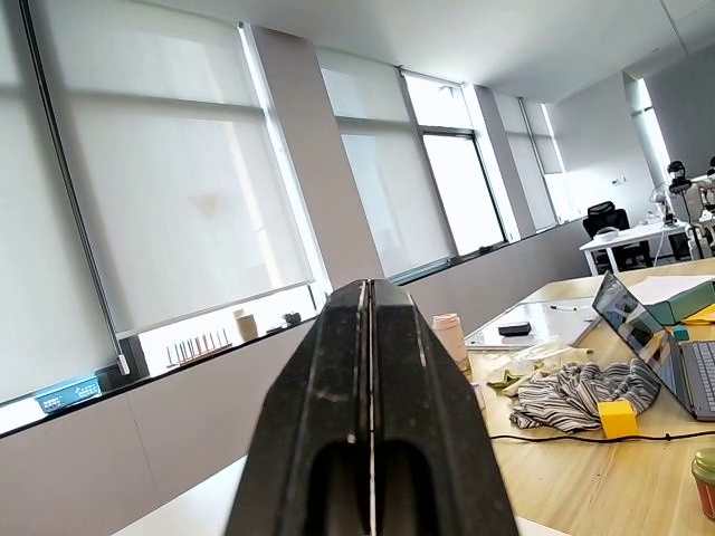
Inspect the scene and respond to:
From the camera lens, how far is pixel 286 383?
63mm

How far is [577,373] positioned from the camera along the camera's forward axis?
2.463 feet

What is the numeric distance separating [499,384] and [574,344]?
30.9cm

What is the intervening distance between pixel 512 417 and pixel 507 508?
0.749 meters

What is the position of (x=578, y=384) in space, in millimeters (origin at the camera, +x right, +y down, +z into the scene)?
(432, 219, 694)

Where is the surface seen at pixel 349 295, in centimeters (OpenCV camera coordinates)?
(-0.4, 0.4, 7.9)

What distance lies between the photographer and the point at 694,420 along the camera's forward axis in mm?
547

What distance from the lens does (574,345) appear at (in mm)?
983

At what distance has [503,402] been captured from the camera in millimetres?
782

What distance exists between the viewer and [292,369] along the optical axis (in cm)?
6.4

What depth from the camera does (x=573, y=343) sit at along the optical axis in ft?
3.283

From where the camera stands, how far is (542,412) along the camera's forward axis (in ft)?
2.132

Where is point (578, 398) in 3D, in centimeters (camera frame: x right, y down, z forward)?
(40.8, 23.2, 65.5)

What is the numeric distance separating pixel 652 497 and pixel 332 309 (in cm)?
60.6

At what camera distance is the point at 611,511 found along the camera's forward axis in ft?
1.460
